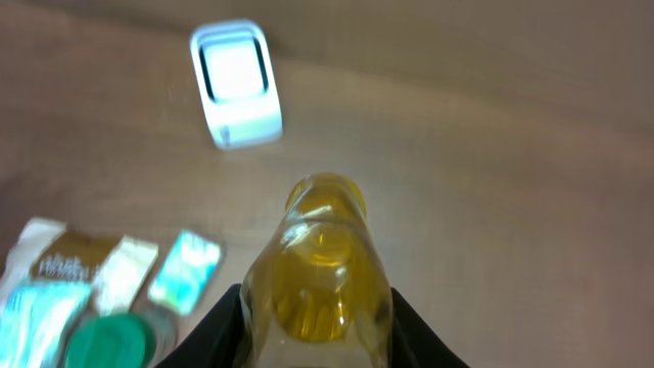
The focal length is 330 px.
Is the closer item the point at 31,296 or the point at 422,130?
the point at 31,296

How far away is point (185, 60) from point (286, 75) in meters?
0.148

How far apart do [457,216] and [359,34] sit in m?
0.312

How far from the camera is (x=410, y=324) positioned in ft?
0.232

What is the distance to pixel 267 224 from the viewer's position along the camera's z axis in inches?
16.16

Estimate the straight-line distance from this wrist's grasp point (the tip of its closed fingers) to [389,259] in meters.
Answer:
0.329

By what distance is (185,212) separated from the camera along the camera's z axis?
40.7 cm

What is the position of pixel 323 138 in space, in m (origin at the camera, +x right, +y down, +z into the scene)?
(-0.001, -0.060, 0.454)

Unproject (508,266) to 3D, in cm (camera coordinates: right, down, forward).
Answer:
(23.3, 10.6, 41.6)

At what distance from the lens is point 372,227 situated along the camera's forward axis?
0.419 m

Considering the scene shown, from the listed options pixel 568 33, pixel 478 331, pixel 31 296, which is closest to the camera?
pixel 31 296

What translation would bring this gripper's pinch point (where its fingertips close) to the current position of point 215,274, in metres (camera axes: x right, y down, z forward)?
(-0.127, 0.073, 0.291)

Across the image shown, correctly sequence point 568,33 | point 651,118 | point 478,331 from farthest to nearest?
point 568,33
point 651,118
point 478,331

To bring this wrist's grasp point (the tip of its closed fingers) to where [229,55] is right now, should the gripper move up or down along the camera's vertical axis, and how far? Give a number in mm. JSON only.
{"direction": "up", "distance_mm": 183}

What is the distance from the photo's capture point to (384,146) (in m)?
0.457

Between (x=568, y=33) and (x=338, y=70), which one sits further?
(x=568, y=33)

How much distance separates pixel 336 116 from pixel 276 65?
0.390ft

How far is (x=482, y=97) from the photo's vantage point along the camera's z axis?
0.494m

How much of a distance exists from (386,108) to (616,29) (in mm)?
443

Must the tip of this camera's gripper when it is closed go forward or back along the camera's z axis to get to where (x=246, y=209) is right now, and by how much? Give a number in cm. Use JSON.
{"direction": "forward", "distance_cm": 32.0}

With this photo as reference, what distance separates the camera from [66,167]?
1.361ft

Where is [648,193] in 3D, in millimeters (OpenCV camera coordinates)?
(459, 16, 465)

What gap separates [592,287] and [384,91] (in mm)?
372

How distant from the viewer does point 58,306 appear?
1.010ft

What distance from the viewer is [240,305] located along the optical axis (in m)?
0.081

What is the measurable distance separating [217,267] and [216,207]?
0.242 ft

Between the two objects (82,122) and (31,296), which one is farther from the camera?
(82,122)
